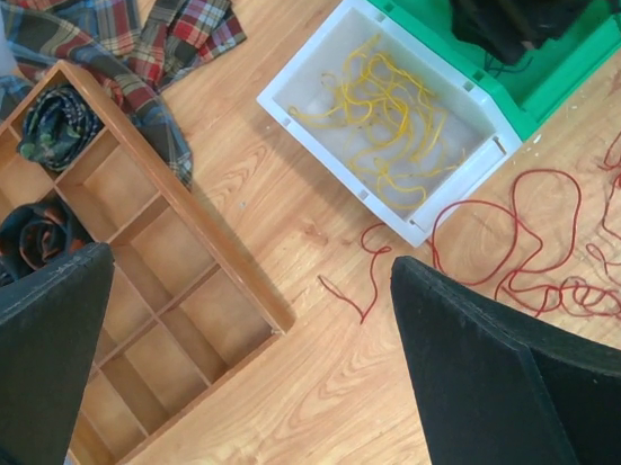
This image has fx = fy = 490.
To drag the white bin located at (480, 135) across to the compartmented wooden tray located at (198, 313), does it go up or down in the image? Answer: down
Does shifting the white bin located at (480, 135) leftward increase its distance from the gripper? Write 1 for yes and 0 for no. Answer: 0
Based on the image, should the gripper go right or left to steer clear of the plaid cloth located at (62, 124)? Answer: right
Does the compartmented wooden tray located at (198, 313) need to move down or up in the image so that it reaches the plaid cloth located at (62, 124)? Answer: up
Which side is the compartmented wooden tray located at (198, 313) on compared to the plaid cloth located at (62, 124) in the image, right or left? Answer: right
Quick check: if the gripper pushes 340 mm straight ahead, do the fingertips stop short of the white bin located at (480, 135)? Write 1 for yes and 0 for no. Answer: 0
